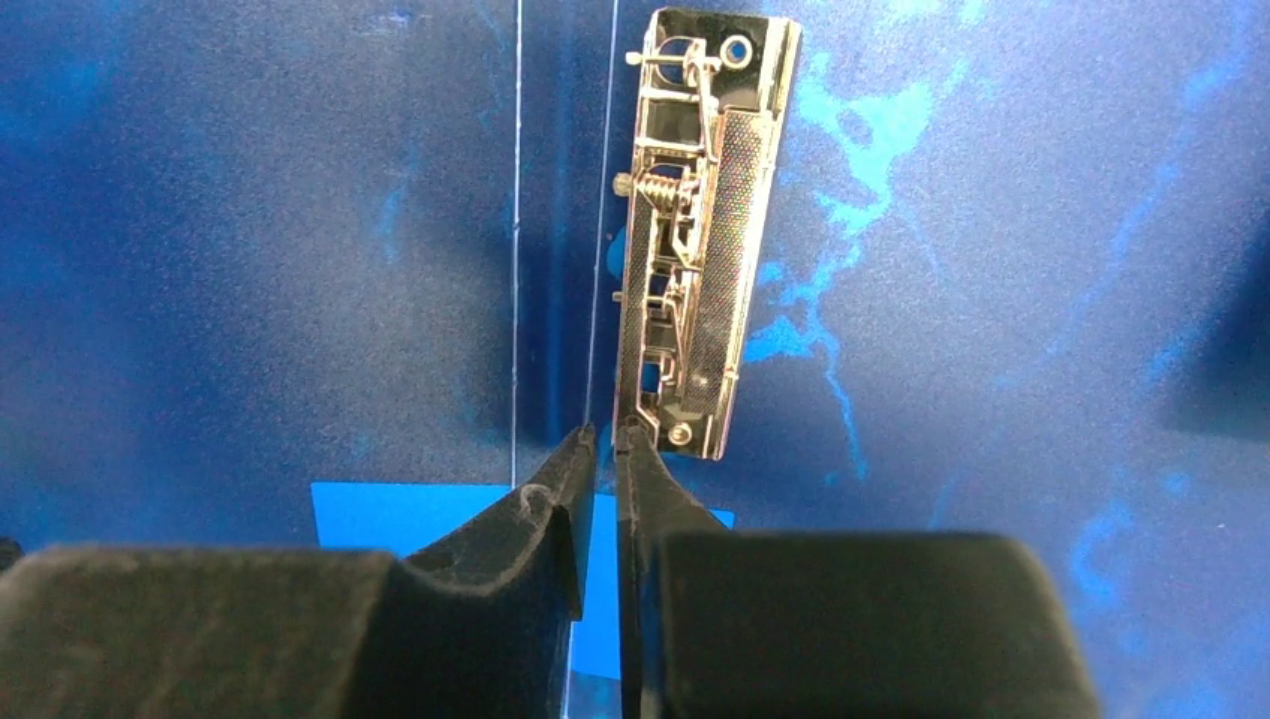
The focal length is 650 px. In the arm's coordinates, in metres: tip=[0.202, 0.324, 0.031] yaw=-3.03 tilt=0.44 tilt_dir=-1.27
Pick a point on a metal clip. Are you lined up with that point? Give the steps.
Metal clip: at (716, 59)
Spot straight below the gripper: (609, 410)
Offset right in the image: about 0.022 m
Offset up in the image: about 0.080 m
Image right, in the arm's axes = (cos(yaw), sin(yaw)) = (cos(-3.03), sin(-3.03)) = (-0.994, -0.111)
Image up, in the arm's axes = (-sin(yaw), cos(yaw)) = (0.111, -0.994)
Move = offset right * image right + offset up * image up = 0.022 * (-0.994, -0.111) + 0.080 * (0.111, -0.994) = (-0.013, -0.082) m
Goal = tip + move = (0.202, 0.324) + (-0.013, -0.082) = (0.189, 0.242) m
Distance to move = sqrt((-0.013)^2 + (-0.082)^2) = 0.083 m
Lined up (within 0.02 m)? 0.083 >= 0.02, so no
